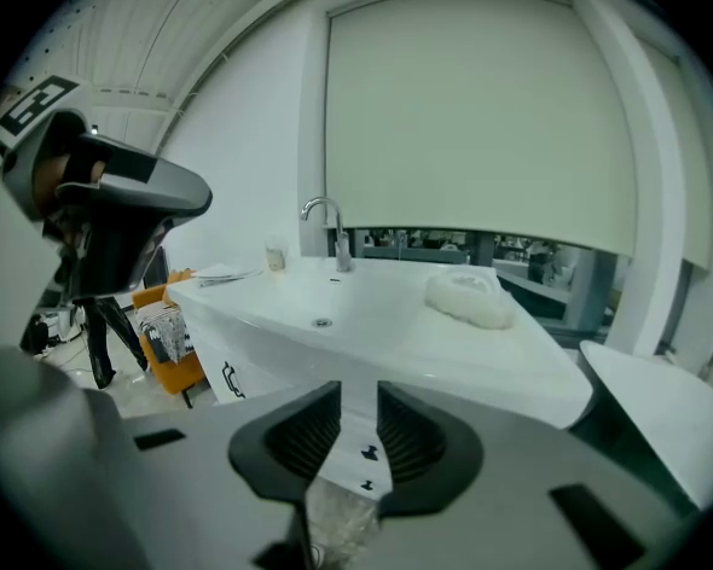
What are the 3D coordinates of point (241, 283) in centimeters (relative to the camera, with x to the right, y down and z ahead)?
(-39.2, -0.8, 56.3)

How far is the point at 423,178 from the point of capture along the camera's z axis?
653mm

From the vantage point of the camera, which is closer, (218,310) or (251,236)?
(218,310)

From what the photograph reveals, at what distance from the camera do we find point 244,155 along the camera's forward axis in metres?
0.818

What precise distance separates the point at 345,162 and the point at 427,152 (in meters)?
0.379

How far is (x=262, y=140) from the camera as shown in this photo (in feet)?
2.443

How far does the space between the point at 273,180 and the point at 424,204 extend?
700 millimetres

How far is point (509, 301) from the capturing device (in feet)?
0.811

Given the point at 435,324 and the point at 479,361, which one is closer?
the point at 479,361

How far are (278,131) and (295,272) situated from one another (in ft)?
2.312

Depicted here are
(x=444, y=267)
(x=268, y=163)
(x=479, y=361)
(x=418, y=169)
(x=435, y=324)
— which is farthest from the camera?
(x=268, y=163)

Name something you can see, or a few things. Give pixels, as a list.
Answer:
- dark handle (230,381)

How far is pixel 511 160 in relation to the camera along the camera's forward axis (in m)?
0.478

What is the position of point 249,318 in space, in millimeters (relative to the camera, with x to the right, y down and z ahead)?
(-169, 51, 262)

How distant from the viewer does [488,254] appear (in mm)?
642

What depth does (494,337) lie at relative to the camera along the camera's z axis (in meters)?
0.214

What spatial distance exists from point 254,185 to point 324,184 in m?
0.376

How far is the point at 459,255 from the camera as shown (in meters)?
1.135
